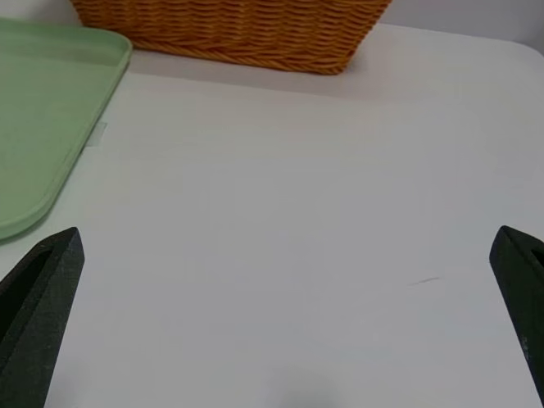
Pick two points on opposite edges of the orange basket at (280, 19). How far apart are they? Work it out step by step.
Real size ~ 23.7 cm
Opposite edges: (82, 21), (375, 21)
Size in the image = 375 - 82 = 293 px
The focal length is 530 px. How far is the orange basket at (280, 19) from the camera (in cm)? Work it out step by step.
Distance from the camera = focal length * real size / size in the image = 530 * 23.7 / 293 = 42.9 cm
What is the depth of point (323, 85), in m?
0.44
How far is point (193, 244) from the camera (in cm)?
27.6
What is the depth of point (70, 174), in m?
0.31
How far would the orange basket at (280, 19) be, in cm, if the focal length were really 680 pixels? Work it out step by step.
Distance from the camera = focal length * real size / size in the image = 680 * 23.7 / 293 = 55.0 cm
